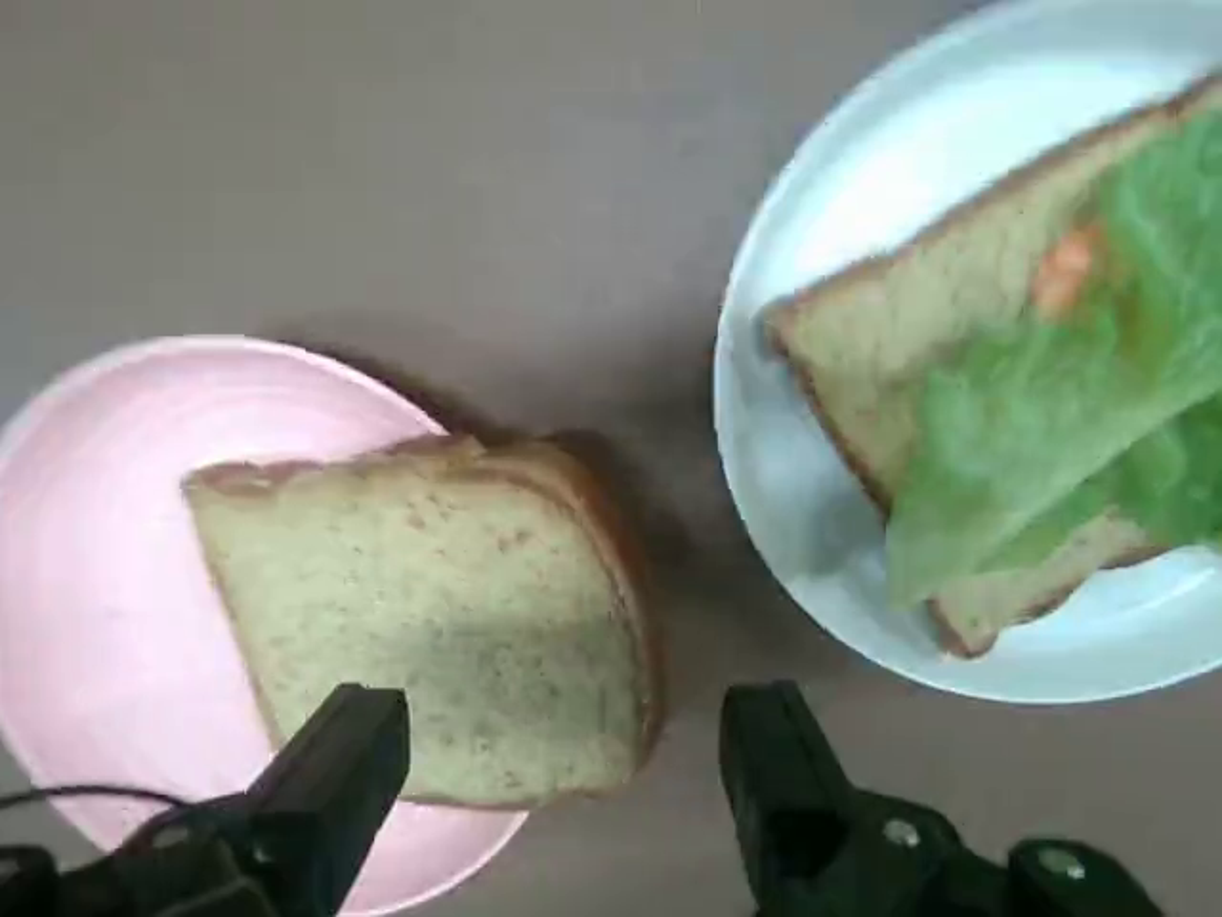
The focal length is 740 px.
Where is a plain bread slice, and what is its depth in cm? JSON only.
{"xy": [432, 621], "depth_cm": 20.1}
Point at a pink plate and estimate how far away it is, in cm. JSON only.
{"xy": [94, 553], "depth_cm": 25.0}
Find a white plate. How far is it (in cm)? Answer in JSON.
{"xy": [802, 476], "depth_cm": 21.4}
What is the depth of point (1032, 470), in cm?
16.0
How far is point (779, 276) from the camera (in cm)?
20.3
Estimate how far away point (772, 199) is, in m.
0.188
